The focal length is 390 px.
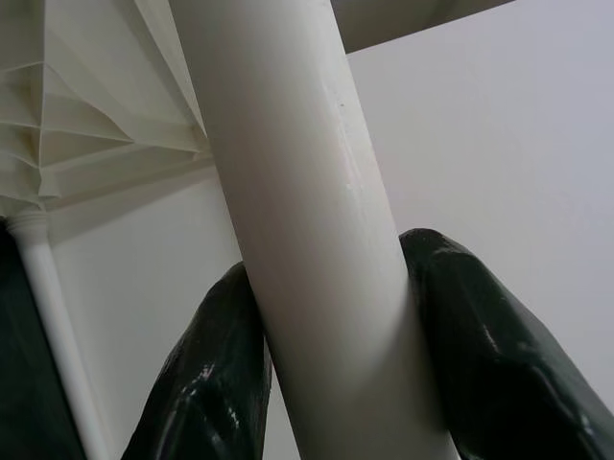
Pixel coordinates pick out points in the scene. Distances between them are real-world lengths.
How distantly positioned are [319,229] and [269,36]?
0.035 metres

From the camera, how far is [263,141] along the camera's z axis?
0.068 metres

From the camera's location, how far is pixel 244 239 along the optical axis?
0.243 ft

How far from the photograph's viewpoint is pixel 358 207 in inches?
2.74

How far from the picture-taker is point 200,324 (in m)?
0.067

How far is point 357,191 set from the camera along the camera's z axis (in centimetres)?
7.0

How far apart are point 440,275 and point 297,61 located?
45mm

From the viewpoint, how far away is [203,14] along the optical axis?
0.069 metres

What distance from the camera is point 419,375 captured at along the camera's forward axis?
0.224 ft

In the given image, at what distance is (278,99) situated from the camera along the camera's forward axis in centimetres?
6.8

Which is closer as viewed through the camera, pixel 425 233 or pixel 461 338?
pixel 461 338

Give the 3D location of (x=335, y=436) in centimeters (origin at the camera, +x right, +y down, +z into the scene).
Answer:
(0.5, 3.8, 6.9)

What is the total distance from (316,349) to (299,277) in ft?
0.042

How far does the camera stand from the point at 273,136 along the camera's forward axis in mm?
68

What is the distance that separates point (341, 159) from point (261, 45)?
2.4 centimetres

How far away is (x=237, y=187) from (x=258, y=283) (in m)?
0.018

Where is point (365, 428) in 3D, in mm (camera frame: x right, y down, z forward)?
(10, 35, 67)

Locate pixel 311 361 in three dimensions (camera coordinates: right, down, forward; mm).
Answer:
(1, 24, 68)
